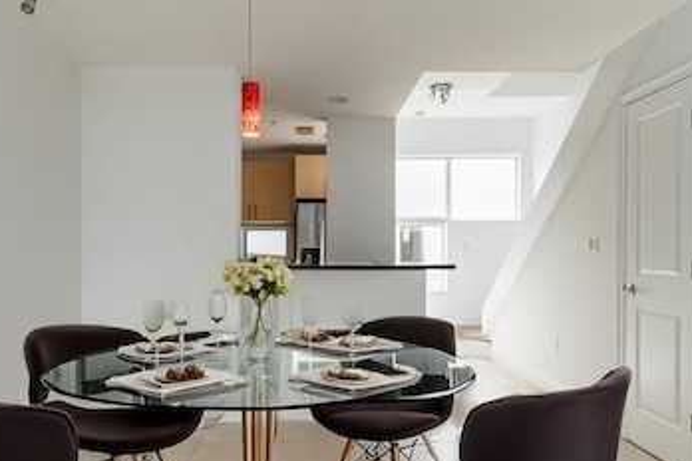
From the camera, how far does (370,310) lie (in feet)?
14.5

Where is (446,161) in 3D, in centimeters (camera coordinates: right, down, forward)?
(132, -91, 863)

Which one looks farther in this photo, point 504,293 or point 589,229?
point 504,293

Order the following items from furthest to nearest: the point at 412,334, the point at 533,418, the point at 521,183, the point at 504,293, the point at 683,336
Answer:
1. the point at 521,183
2. the point at 504,293
3. the point at 683,336
4. the point at 412,334
5. the point at 533,418

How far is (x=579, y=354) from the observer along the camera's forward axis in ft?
15.0

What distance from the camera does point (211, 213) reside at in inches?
168

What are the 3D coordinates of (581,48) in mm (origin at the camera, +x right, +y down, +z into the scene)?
(1478, -1147, 4201)

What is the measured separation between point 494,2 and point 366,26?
2.29ft

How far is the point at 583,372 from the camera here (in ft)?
14.8

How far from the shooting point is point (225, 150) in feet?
14.0

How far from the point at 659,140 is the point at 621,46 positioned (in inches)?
31.2

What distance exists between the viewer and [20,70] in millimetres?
3413

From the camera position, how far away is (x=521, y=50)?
421 centimetres

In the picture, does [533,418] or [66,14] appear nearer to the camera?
[533,418]

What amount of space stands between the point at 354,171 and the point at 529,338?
223cm

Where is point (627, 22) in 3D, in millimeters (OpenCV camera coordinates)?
(1564, -1160, 3751)

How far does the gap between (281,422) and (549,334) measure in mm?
2285

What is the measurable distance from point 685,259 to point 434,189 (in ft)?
17.5

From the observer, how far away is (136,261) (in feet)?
13.9

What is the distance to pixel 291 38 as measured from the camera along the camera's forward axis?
380 cm

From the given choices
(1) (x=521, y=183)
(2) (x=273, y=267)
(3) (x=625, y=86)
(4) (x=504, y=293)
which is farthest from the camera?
(1) (x=521, y=183)

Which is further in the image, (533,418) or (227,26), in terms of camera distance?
(227,26)

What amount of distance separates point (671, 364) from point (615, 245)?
0.87m
